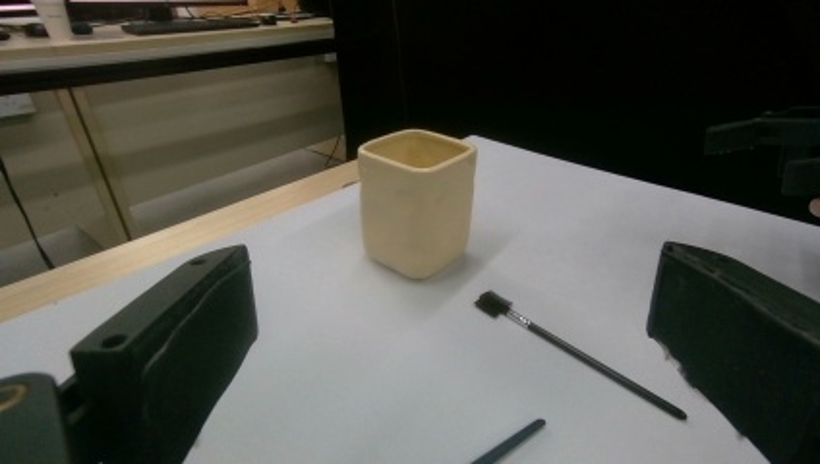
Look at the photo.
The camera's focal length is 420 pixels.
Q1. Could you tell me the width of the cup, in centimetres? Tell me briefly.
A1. About 9.9 cm.

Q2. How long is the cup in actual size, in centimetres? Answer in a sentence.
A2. I'd guess 14.0 cm.

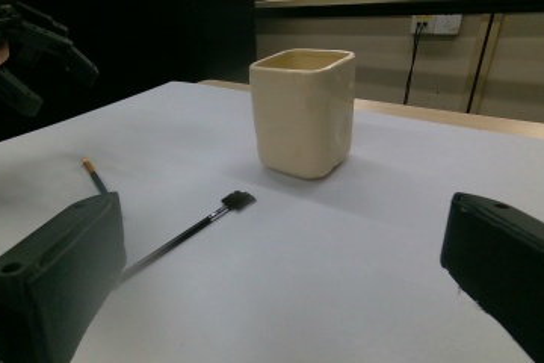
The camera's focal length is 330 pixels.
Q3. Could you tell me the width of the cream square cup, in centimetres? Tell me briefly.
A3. About 9.8 cm.

